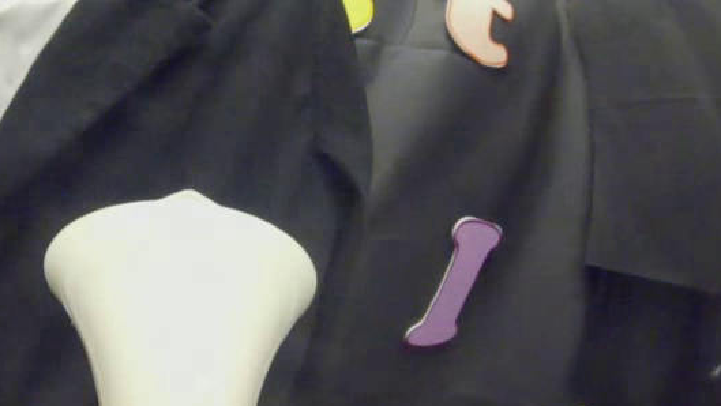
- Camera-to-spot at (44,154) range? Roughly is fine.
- about 16 cm
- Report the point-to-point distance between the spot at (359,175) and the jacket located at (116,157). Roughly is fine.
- about 13 cm
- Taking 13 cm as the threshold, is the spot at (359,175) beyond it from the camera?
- yes
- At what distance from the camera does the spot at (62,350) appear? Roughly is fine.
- about 16 cm
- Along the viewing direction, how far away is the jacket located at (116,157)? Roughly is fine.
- about 18 cm
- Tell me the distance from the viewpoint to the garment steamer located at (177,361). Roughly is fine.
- about 11 cm
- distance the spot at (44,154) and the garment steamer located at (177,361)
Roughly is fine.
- about 13 cm
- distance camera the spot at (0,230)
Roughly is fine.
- about 15 cm
